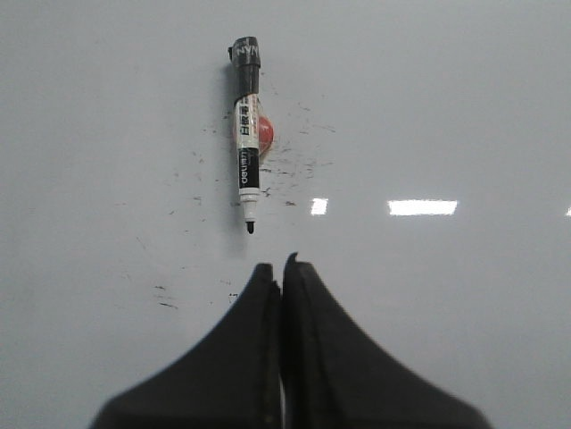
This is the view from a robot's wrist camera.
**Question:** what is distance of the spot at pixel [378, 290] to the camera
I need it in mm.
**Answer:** About 319 millimetres.

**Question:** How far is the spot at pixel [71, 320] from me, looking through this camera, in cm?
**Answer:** About 31.6 centimetres.

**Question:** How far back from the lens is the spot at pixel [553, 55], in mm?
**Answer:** About 337 millimetres.

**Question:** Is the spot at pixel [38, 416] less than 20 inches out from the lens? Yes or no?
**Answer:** Yes.

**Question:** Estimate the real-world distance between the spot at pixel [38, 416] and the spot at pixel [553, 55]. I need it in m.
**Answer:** About 0.462 metres.

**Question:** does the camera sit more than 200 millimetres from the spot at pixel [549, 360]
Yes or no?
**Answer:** Yes.

